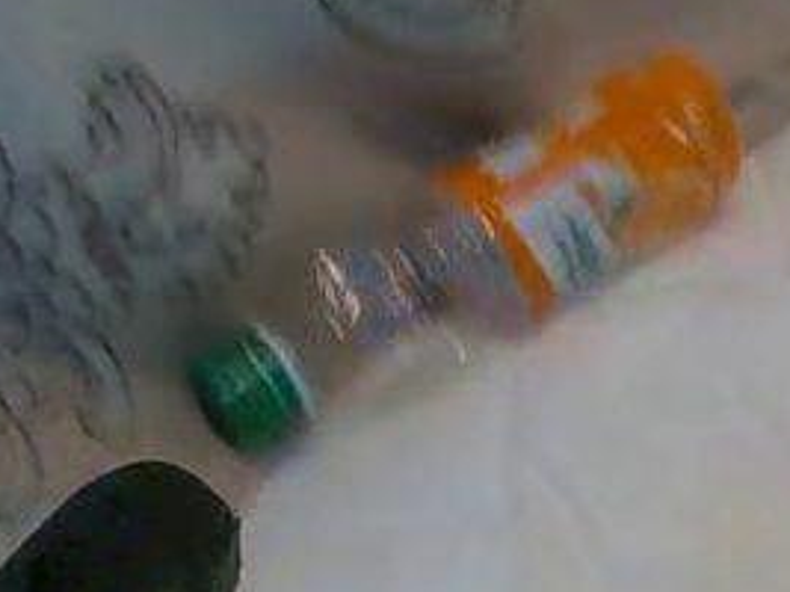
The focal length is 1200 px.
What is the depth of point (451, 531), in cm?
30.9
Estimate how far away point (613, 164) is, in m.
0.359
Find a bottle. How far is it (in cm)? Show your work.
Location: (572, 202)
Opposite edges: (207, 417), (729, 107)
Size in the image = √((729 − 207)² + (417 − 107)²) = 607 px
Actual size ≈ 18.6 cm
Distance from the camera = focal length × actual size / size in the image = 1200 × 18.6 / 607 = 36.8 cm
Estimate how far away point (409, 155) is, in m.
0.357
